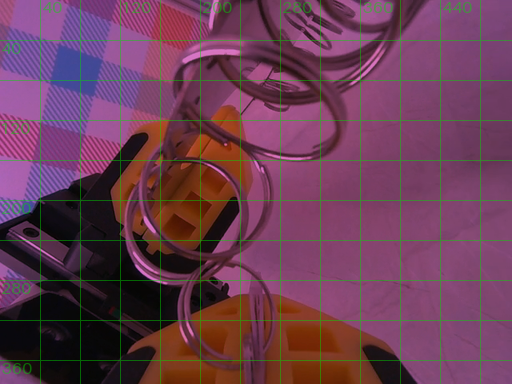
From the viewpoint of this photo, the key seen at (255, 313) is 8cm away.
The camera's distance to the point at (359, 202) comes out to 25cm.
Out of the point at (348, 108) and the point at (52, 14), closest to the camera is the point at (348, 108).
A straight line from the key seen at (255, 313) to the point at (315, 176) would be 24cm long.
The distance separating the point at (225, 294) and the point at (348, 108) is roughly 20cm.
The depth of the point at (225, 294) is 16cm.
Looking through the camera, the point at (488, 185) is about 17cm away.
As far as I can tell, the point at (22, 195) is 68cm from the camera.
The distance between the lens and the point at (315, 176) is 31cm.
